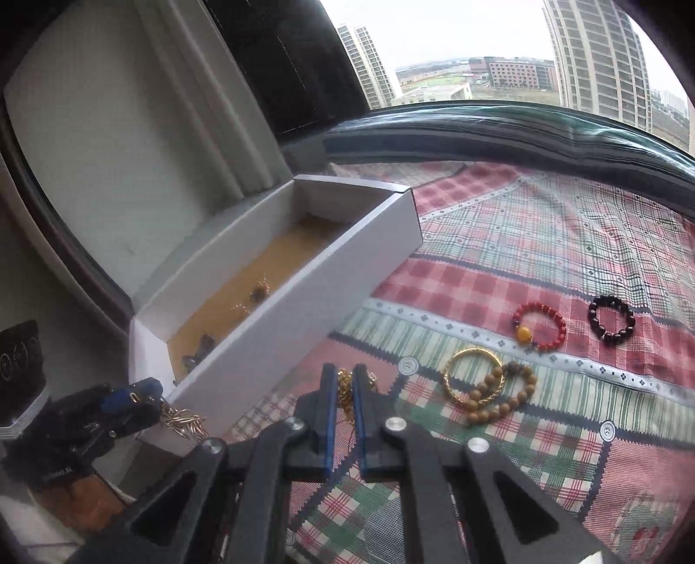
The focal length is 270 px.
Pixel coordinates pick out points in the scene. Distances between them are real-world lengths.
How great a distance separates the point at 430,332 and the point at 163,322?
508 mm

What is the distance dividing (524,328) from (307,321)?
0.253 m

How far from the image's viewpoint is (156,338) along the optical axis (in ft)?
1.514

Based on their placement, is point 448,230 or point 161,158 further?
point 161,158

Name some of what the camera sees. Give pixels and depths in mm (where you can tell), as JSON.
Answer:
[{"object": "gold bangle", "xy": [474, 380]}, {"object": "black bracelet", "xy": [611, 320]}, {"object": "box wall", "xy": [304, 300], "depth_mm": 302}, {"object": "brown bead strand", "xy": [504, 393]}, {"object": "red bracelet", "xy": [541, 326]}]

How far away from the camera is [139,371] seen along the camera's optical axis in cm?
30.8

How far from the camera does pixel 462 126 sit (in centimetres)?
46.9

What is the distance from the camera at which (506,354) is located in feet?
0.805

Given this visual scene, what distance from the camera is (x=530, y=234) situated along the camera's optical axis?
0.333 meters

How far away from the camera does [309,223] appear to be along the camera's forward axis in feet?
1.876

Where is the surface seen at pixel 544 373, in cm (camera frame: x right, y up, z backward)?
(20.9, -7.6, -21.2)

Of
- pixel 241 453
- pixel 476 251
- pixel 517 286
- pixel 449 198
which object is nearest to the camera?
pixel 241 453

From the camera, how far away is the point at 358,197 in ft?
1.376

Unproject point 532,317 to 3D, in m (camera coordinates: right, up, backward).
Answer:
(0.222, -0.021, -0.256)

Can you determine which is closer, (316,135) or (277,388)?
(277,388)

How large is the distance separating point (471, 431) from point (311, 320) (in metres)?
0.220

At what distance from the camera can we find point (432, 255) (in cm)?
37.7

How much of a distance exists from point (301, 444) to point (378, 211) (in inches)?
12.03
